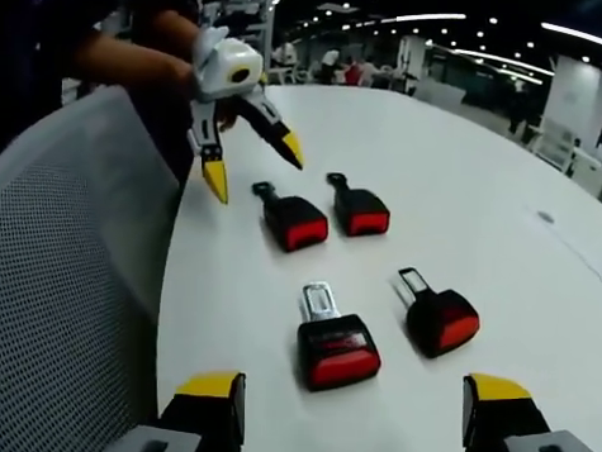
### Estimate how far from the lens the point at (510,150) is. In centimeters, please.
75.1 cm

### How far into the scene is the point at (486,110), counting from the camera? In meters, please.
3.991 m

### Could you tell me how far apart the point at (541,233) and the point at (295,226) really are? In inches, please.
16.2 in

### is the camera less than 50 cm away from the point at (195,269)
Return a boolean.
True

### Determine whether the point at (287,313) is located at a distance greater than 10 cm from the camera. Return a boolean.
True

